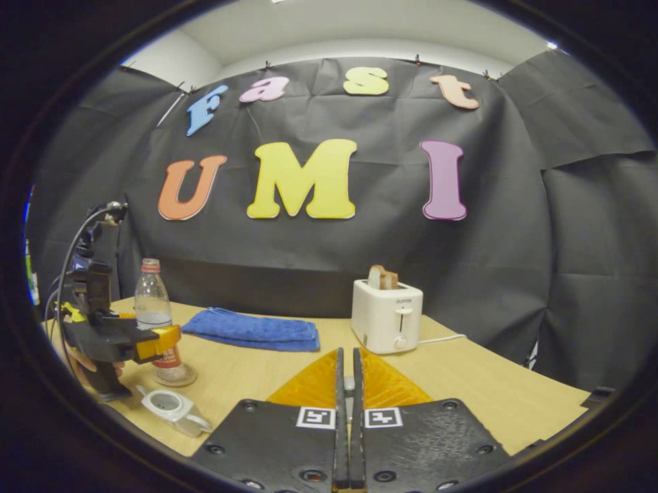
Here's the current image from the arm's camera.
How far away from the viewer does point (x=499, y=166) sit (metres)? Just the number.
0.511
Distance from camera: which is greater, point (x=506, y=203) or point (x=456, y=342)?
point (x=506, y=203)
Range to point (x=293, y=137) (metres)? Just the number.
0.692
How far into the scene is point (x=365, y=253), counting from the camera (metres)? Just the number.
0.621
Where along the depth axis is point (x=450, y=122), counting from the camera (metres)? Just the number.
0.585
